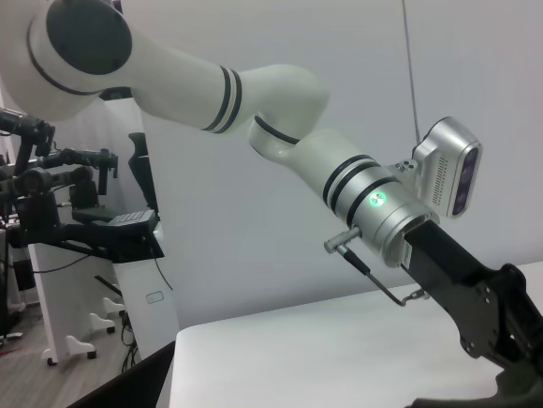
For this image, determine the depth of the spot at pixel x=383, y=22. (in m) 0.821
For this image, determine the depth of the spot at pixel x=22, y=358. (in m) 3.235
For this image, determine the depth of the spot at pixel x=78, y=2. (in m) 0.399
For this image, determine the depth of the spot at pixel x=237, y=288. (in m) 0.845
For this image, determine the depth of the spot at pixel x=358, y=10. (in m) 0.816
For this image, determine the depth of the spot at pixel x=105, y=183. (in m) 2.052
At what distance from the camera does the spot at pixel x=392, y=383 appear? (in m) 0.529
